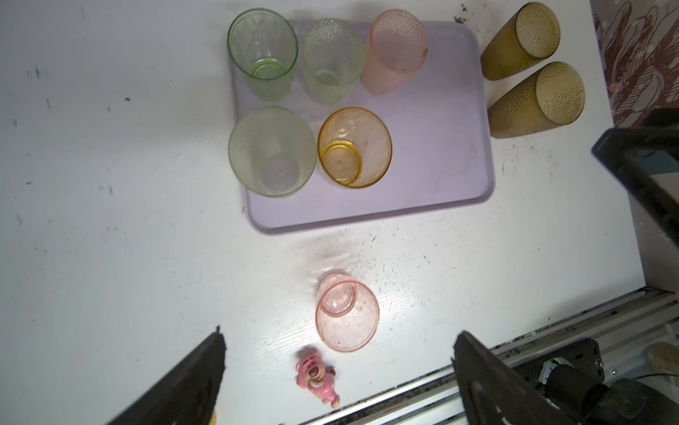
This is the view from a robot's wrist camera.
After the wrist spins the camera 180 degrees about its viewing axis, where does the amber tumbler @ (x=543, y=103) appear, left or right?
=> left
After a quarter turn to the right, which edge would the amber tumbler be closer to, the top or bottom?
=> bottom
